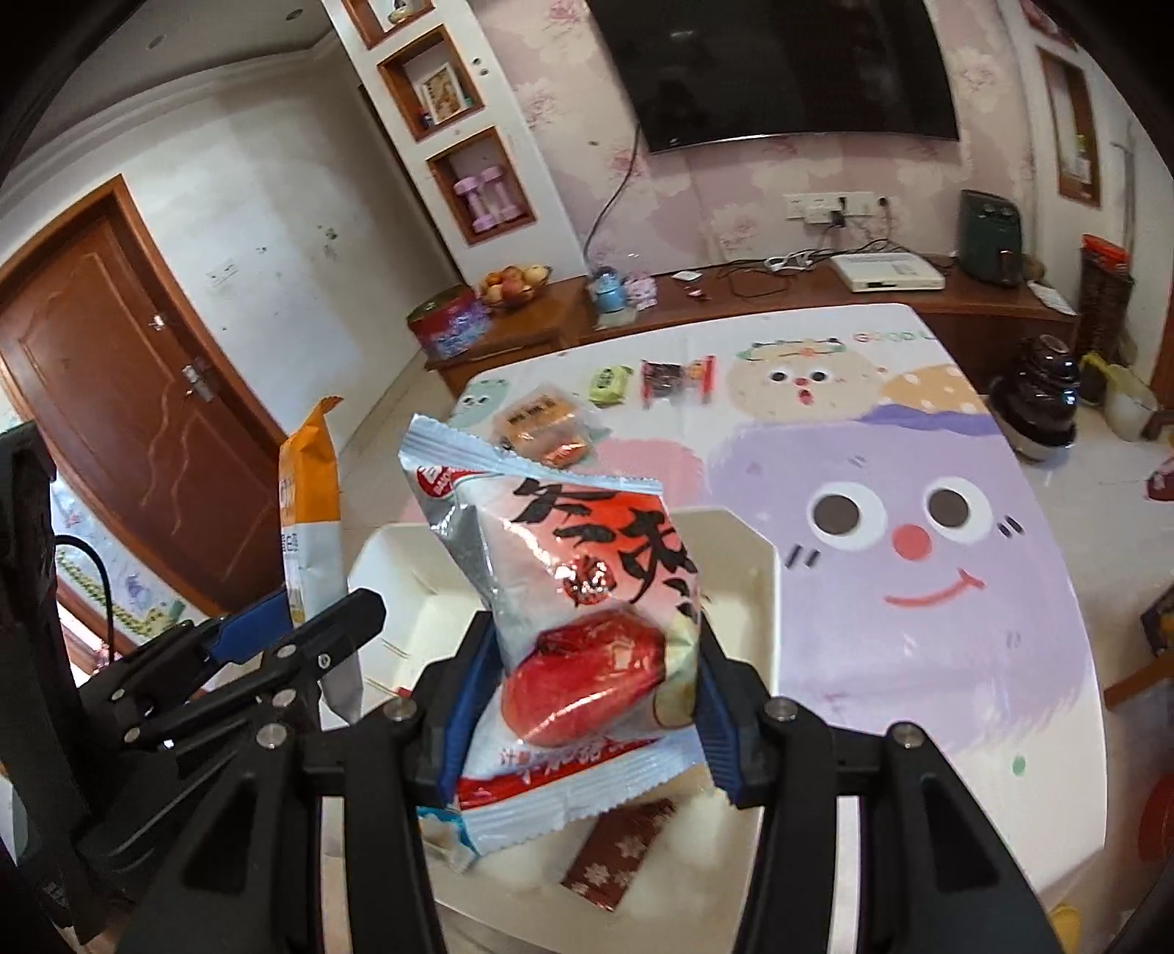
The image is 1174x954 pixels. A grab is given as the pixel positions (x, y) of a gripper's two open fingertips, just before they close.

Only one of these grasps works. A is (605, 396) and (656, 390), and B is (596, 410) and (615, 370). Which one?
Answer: B

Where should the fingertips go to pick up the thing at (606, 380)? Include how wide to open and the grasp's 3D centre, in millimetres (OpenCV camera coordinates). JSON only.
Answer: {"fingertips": [[587, 385], [638, 383]], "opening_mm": 70, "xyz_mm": [28, -146, 527]}

